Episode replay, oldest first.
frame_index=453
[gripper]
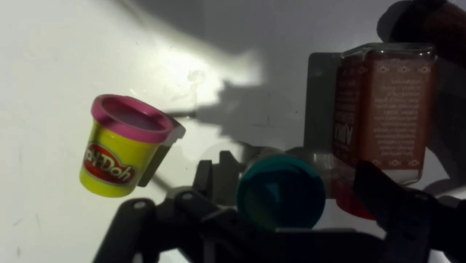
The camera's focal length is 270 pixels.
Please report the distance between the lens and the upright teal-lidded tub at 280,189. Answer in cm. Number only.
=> 15.6
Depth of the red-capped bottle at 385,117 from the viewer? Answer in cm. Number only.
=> 15.4
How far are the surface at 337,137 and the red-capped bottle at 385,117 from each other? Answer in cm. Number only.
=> 3.8
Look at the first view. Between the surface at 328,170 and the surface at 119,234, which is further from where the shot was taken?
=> surface at 328,170
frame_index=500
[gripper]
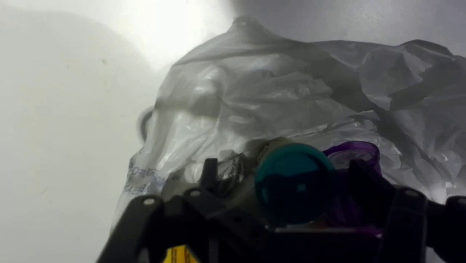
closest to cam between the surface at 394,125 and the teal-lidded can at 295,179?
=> teal-lidded can at 295,179
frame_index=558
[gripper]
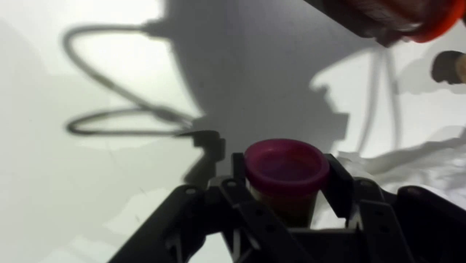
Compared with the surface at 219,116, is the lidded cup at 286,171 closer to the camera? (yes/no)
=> yes
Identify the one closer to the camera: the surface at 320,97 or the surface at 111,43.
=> surface at 111,43
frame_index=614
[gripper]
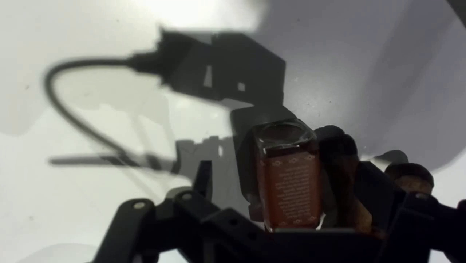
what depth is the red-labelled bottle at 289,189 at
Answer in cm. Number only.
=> 19.4
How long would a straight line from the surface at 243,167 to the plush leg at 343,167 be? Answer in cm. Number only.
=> 8.2
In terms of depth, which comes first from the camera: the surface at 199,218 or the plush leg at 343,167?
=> surface at 199,218
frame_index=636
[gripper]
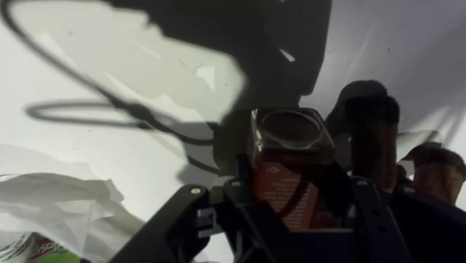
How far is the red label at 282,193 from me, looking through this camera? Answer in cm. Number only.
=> 15.0
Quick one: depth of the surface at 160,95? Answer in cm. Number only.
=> 18.1
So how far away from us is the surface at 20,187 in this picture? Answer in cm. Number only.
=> 20.5
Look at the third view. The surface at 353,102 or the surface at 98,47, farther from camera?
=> surface at 353,102
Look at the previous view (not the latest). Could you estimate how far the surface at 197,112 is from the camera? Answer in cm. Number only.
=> 21.2
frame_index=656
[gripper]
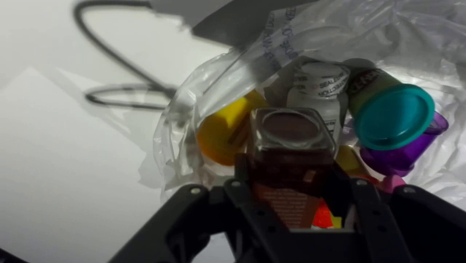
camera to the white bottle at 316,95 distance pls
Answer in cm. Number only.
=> 18.0
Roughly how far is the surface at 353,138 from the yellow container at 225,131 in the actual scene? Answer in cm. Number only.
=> 11.5
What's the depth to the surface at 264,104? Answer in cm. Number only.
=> 20.9
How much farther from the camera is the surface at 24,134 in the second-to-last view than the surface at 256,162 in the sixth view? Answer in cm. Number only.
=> 5.0
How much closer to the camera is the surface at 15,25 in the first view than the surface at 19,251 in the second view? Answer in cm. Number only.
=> 5.7
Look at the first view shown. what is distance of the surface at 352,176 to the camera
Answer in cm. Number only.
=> 16.7
